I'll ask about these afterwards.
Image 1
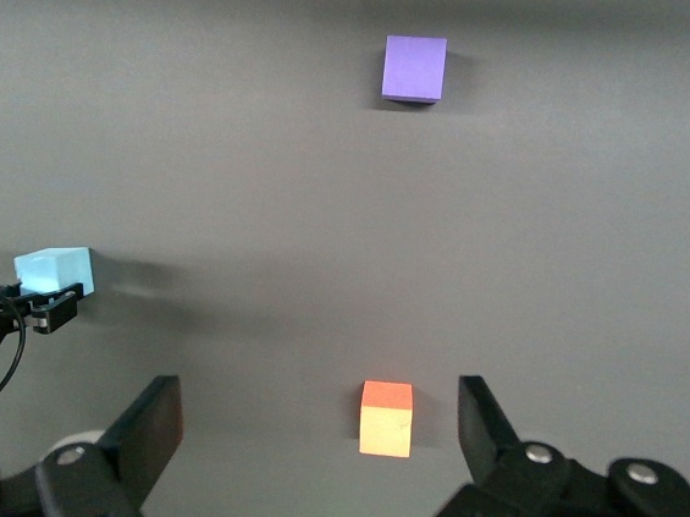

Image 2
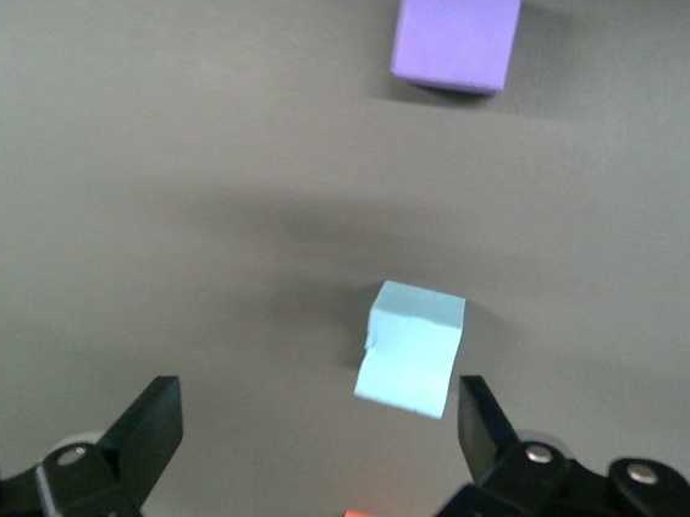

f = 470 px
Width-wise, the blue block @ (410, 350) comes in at 5.6 centimetres.
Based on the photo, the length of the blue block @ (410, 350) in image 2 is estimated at 8.2 centimetres.
